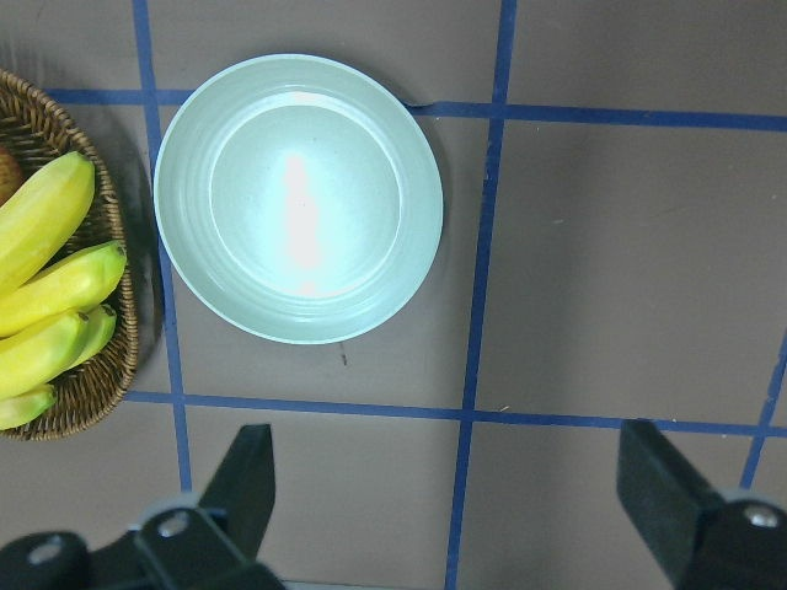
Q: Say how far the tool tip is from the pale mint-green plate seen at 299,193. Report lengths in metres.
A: 0.281
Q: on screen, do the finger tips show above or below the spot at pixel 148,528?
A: above
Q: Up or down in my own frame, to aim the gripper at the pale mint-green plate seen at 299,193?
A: up
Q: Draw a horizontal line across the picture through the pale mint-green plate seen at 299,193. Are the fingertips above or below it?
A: below
